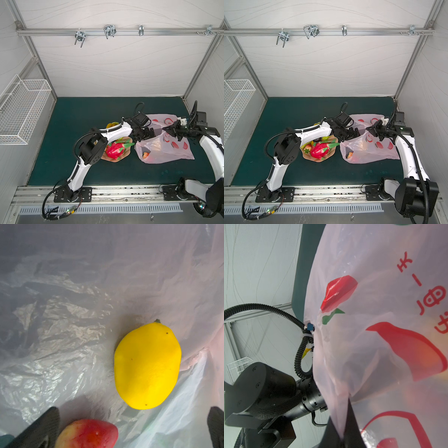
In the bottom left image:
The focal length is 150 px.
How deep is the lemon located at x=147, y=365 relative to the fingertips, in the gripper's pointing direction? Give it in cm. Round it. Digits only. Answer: 4
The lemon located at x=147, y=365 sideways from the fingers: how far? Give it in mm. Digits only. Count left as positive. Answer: -12
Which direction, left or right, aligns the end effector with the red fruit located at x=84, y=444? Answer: left
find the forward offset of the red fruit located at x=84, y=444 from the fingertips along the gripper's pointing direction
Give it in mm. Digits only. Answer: 15
